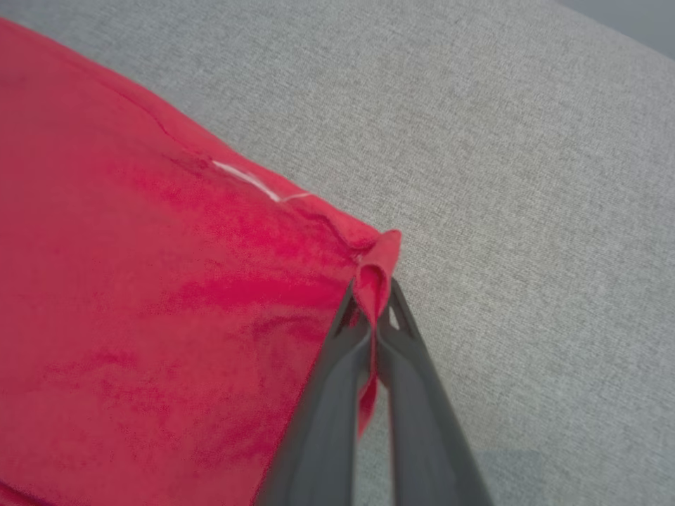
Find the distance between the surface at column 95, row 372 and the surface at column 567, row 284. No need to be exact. 21 cm
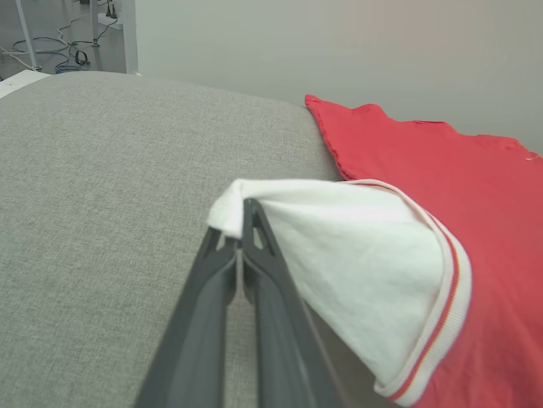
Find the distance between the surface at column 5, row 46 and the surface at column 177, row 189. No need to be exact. 163 cm
